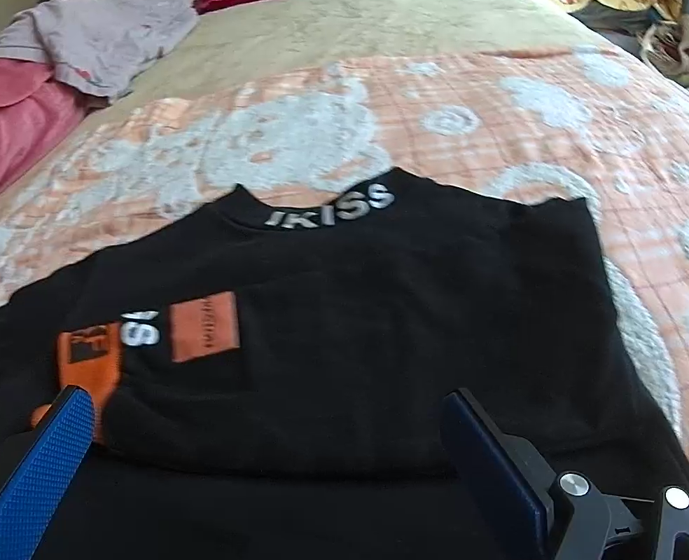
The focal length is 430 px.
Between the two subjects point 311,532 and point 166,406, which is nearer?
point 311,532

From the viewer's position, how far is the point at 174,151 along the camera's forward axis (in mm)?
461

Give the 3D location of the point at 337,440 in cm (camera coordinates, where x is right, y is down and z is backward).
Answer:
(-0.2, 7.5, -19.3)

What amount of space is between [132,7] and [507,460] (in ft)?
5.02

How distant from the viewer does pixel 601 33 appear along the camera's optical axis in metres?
1.16

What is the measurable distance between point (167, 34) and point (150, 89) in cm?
39.5

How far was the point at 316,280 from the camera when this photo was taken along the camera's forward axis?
26.8 cm

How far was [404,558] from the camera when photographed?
152 mm

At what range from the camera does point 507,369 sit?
0.689ft

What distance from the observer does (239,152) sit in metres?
0.43

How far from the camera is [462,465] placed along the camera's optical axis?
0.10 metres

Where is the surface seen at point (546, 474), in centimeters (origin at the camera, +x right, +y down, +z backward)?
(4.4, 4.0, -7.6)

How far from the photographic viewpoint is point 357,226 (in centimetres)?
29.5

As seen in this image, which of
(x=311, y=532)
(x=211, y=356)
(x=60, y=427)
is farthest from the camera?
(x=211, y=356)

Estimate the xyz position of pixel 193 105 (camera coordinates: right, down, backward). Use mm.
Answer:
(-215, -259, -568)

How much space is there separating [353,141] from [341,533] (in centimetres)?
34.6

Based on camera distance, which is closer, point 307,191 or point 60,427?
point 60,427

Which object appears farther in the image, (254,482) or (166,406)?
(166,406)

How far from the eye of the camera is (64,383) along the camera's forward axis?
0.23 m

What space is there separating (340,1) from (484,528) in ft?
3.79

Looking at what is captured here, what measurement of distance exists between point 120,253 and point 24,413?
151 mm

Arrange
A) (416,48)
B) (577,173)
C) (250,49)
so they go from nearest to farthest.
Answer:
1. (577,173)
2. (416,48)
3. (250,49)

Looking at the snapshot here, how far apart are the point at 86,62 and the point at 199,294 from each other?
0.74 metres
